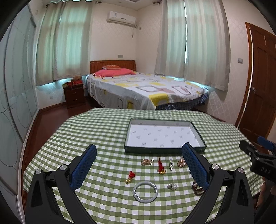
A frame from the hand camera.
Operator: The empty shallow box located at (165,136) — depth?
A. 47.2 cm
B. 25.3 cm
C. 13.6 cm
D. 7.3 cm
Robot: A
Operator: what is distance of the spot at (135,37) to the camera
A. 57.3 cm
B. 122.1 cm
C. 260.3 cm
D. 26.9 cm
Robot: C
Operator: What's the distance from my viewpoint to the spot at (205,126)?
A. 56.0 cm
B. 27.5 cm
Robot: A
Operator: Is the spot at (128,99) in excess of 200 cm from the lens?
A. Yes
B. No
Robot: B
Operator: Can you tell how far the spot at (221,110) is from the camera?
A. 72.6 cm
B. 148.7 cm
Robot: B
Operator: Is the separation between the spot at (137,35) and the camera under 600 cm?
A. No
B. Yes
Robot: B
